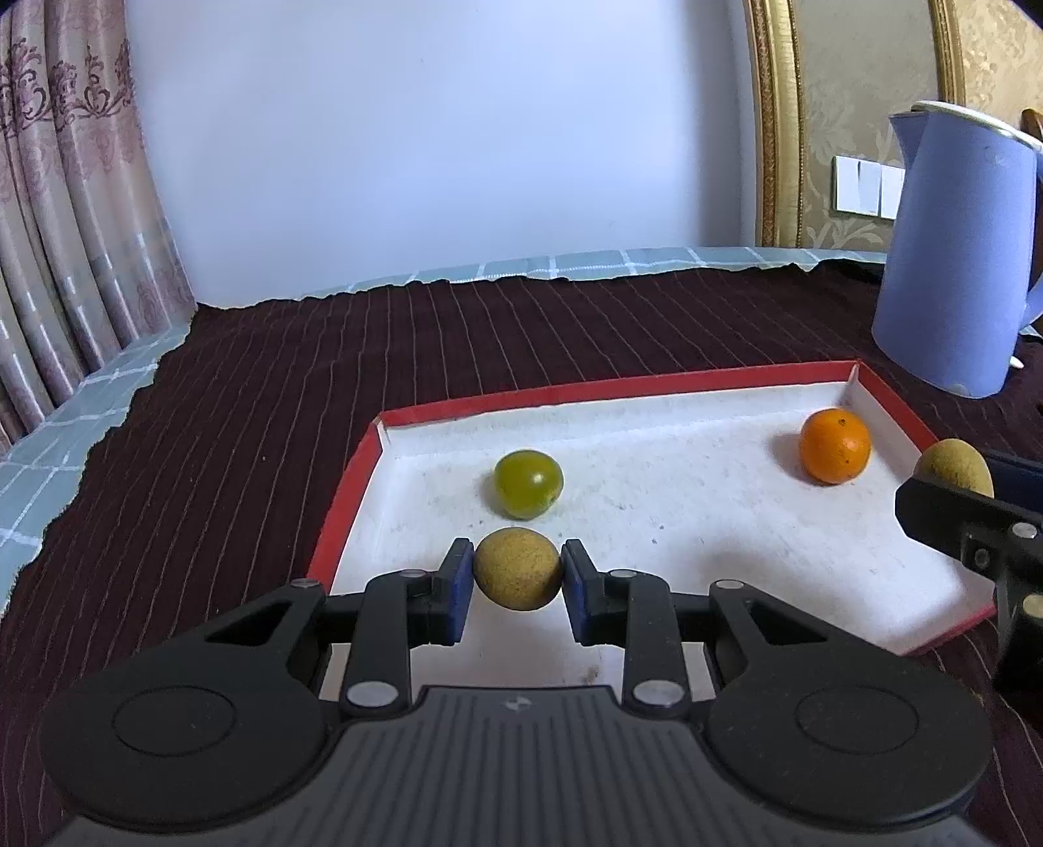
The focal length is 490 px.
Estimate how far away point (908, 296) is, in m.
0.29
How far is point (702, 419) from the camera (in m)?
0.28
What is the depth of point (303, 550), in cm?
24.5
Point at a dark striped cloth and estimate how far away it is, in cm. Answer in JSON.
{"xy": [201, 504], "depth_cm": 28.3}
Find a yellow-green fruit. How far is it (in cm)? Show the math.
Position in the image: (515, 563)
Opposite edges: (517, 527), (517, 610)
Span in the image = 610 - 527 = 83 px
Real span ≈ 2.4 cm
Depth = focal length × real span / span in the image = 490 × 2.4 / 83 = 14.2 cm
